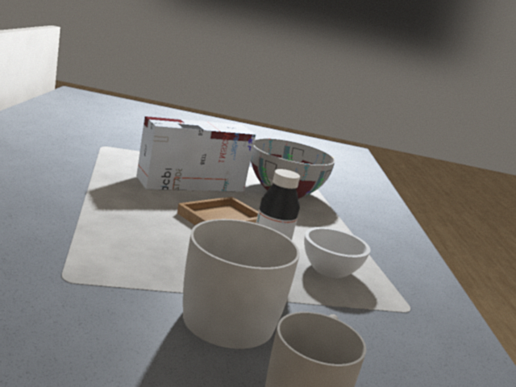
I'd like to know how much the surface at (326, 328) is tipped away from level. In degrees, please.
89
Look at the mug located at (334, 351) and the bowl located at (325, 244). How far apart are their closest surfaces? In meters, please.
0.174
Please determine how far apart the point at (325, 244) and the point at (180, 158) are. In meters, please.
0.276
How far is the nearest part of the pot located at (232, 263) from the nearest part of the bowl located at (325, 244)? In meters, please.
0.110
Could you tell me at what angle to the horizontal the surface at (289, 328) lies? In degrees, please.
89
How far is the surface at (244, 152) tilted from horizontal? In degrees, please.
90
